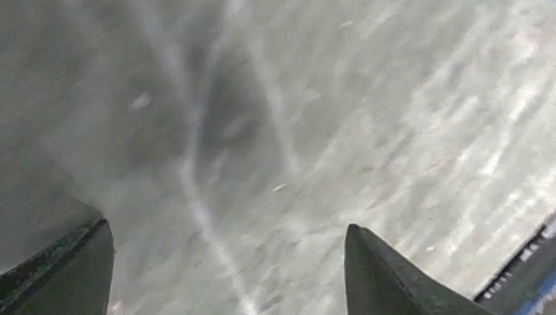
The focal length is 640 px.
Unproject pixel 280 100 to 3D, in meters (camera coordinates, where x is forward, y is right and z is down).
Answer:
(0.164, 0.000, -0.014)

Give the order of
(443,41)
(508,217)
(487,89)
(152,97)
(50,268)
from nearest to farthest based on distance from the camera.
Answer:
(50,268)
(152,97)
(443,41)
(487,89)
(508,217)

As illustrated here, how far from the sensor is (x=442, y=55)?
19.6 cm

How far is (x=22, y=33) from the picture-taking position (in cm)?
11.3

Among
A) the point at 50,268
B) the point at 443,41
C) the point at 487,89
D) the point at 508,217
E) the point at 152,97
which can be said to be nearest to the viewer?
the point at 50,268

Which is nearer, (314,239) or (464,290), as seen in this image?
(314,239)

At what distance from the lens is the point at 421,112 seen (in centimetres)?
20.6

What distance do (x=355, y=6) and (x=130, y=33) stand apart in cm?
6.2

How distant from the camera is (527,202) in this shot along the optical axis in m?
0.30

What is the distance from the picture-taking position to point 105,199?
0.15 meters

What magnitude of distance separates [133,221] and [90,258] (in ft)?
0.09

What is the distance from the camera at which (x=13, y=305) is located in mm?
90

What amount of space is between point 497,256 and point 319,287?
0.13 metres

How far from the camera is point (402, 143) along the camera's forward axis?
0.21 metres

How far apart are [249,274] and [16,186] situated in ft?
0.28

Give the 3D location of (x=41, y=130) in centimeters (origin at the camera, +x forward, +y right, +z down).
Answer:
(12.6, -4.8, -0.5)

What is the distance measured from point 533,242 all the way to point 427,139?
0.505 feet

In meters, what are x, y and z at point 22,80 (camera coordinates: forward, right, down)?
(0.118, -0.048, -0.015)

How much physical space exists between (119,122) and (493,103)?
14.6 centimetres

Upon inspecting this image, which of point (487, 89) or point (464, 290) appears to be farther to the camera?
point (464, 290)

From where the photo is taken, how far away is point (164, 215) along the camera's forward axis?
16.1 cm

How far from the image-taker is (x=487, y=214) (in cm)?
28.1

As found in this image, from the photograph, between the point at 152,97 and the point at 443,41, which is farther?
the point at 443,41
